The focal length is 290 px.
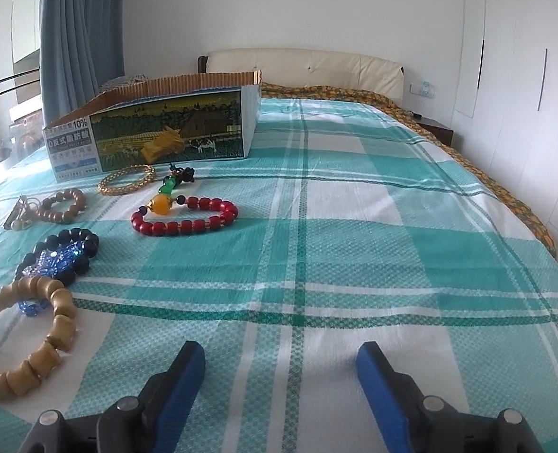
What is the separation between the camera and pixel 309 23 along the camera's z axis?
209.3cm

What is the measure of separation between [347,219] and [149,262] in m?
0.144

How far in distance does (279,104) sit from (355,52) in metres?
2.096

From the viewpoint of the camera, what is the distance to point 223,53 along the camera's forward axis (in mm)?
2147

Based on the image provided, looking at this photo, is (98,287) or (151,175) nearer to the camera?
(98,287)

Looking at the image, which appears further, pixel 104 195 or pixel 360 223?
pixel 104 195

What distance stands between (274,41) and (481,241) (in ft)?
8.529

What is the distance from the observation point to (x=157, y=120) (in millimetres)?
296

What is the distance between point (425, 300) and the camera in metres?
0.145

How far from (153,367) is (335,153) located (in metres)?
0.313

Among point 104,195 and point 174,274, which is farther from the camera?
point 104,195

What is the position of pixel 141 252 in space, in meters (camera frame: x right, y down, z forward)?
(-0.093, 0.015, 0.182)

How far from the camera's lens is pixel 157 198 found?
0.725 ft

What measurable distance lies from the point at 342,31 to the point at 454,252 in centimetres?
265.1

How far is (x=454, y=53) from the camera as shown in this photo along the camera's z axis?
209.2 centimetres

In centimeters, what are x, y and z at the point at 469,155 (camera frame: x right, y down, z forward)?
(173.5, -72.4, 221.4)

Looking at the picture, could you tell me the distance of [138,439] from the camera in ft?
0.174

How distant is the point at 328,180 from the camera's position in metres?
0.280

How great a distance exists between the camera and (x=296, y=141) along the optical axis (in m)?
0.394

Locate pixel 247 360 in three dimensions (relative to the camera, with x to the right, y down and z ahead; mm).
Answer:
(-14, 58, 116)

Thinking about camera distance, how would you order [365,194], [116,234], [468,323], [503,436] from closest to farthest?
1. [503,436]
2. [468,323]
3. [116,234]
4. [365,194]

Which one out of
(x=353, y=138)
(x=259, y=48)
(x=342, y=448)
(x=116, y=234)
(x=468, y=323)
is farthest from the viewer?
(x=259, y=48)

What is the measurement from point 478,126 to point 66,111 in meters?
3.180
